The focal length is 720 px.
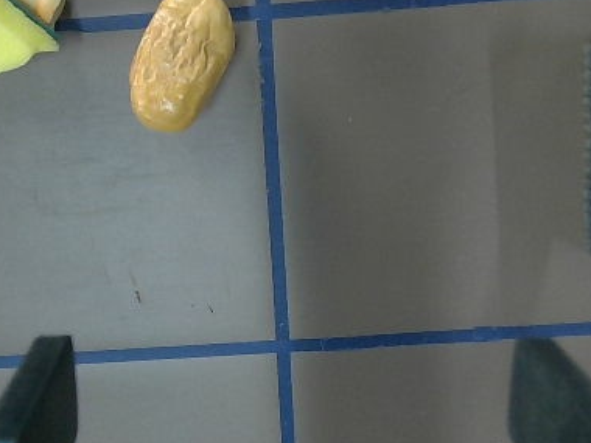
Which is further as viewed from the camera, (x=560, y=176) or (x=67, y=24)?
(x=560, y=176)

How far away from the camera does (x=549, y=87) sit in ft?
1.61

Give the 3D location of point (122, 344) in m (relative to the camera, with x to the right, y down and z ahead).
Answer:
(-0.123, 0.087, 0.507)

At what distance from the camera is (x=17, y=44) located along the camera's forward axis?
419 millimetres

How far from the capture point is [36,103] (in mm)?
472

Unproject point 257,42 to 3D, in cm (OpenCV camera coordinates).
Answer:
(-2.5, -11.8, 47.1)

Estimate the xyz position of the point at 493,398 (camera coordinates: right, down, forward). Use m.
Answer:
(0.138, 0.124, 0.525)

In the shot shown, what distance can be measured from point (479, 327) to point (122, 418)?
0.26 m

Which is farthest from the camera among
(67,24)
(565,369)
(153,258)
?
(153,258)

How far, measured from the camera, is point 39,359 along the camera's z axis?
4.99 inches

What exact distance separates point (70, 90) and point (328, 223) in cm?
19.7

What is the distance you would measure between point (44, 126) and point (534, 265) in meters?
0.35

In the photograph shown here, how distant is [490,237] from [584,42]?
14.2 centimetres

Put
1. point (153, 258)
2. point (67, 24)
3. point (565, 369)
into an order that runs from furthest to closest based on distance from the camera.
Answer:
point (153, 258) → point (67, 24) → point (565, 369)

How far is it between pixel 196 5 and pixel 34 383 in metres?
0.34

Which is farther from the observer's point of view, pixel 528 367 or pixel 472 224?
pixel 472 224

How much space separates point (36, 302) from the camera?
49.9cm

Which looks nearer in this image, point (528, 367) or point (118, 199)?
point (528, 367)

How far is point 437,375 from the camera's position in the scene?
52.0 centimetres

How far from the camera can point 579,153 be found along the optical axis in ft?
1.64

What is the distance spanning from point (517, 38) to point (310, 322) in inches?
9.31

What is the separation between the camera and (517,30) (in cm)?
48.1

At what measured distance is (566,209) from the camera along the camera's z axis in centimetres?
50.5
